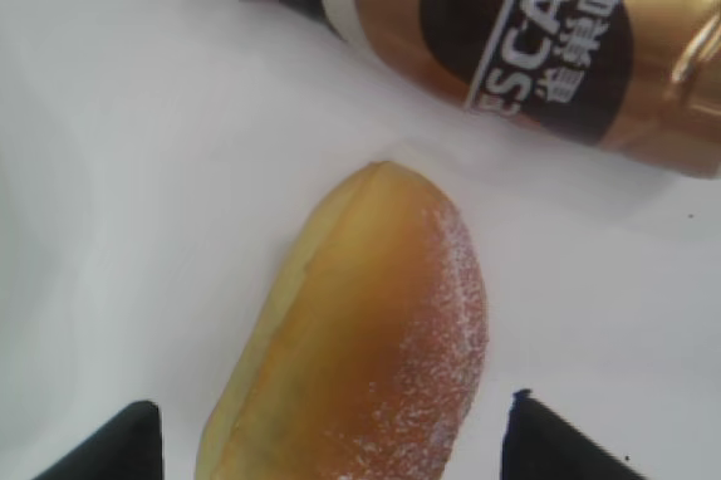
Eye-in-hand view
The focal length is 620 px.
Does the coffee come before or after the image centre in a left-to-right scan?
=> after
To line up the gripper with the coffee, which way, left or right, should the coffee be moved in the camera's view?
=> left
